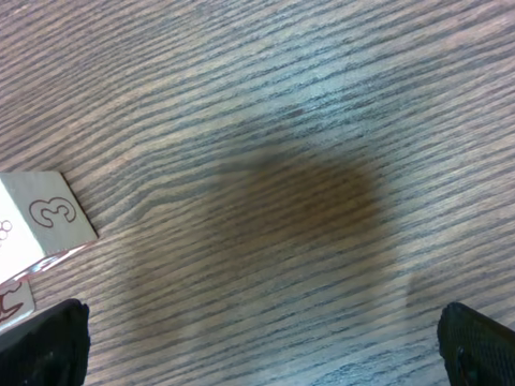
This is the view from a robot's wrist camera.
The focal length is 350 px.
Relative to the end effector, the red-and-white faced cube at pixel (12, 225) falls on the left.
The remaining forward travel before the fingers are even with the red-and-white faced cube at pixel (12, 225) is 0.8 in.
